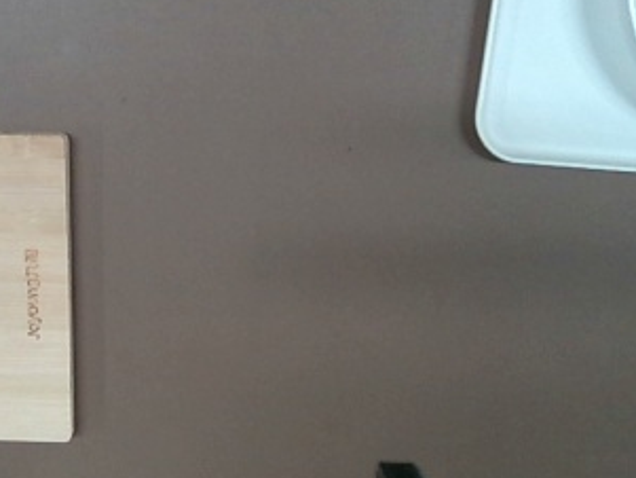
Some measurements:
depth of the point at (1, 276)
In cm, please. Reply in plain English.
I'd say 57.9 cm.
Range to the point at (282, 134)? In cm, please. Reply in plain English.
59.3 cm.
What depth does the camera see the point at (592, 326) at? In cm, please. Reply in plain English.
It's about 66.1 cm away.
